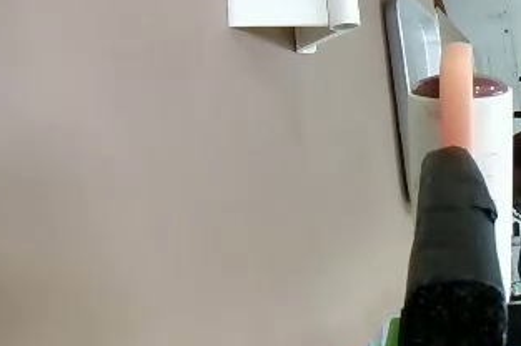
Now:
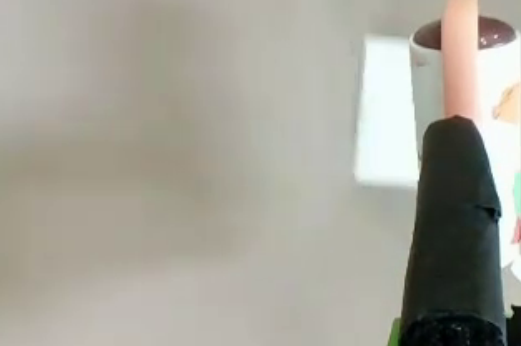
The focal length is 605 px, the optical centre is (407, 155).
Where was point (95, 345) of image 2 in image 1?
[44, 135]
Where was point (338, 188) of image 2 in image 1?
[214, 36]
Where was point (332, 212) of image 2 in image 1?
[215, 52]
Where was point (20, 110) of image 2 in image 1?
out of view
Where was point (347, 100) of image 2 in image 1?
out of view
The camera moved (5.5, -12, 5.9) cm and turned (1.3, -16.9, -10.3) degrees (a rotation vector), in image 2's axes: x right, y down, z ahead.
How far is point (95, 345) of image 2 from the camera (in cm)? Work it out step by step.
Same point in image 1: (44, 135)
Lens distortion: too large to triangulate
Depth by eye ≈ 25.4 cm
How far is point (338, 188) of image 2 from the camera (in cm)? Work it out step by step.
Same point in image 1: (214, 36)
Lens distortion: too large to triangulate
Depth by eye ≈ 41.3 cm
